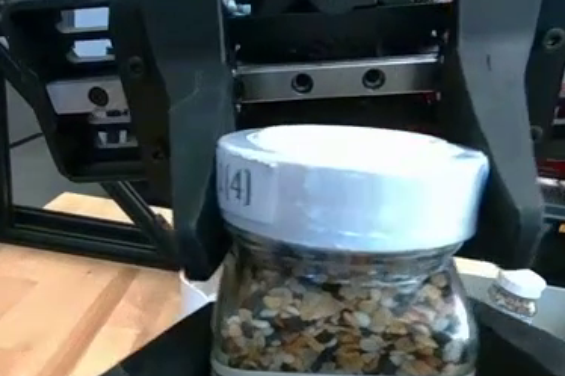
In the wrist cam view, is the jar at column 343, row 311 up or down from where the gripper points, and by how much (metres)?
Up 0.020 m.
